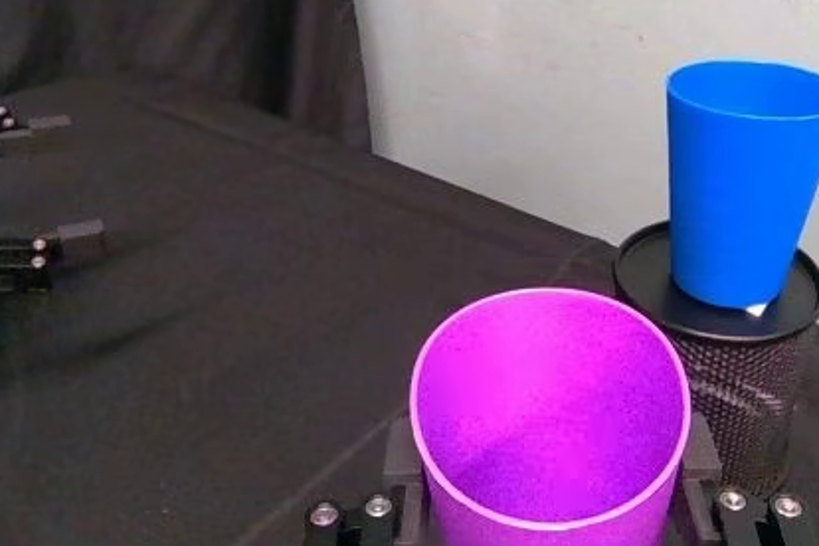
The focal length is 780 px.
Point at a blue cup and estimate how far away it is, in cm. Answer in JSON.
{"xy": [754, 125], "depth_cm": 25.3}
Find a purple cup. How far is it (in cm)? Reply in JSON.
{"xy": [546, 392], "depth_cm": 17.5}
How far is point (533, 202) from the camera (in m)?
0.93
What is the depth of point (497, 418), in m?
0.18
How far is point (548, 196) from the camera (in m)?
0.91
